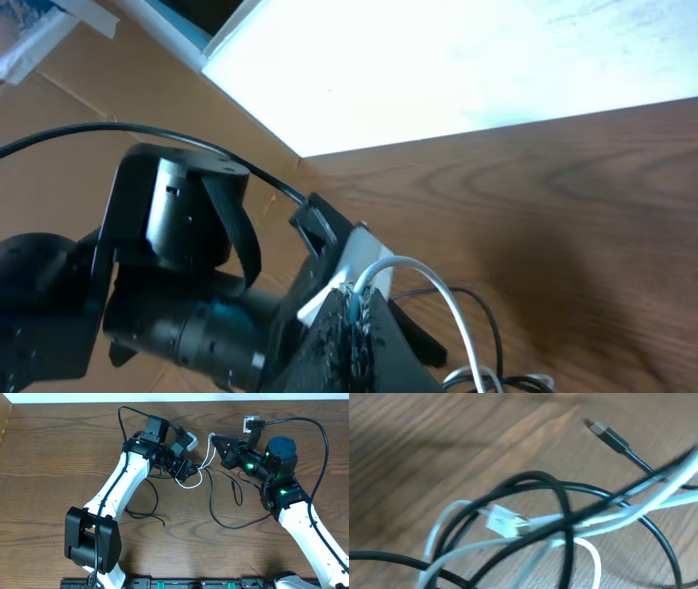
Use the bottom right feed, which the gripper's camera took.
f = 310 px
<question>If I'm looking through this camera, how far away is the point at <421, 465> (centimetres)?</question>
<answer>24.4 centimetres</answer>
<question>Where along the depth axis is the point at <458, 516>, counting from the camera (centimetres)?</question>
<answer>23.7 centimetres</answer>
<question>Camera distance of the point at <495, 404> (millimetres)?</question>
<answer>270 millimetres</answer>
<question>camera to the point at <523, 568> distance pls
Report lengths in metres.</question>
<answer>0.246 metres</answer>
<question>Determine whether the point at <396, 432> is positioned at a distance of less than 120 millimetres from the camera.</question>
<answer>no</answer>
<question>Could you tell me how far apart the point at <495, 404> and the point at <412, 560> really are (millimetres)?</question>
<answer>143 millimetres</answer>
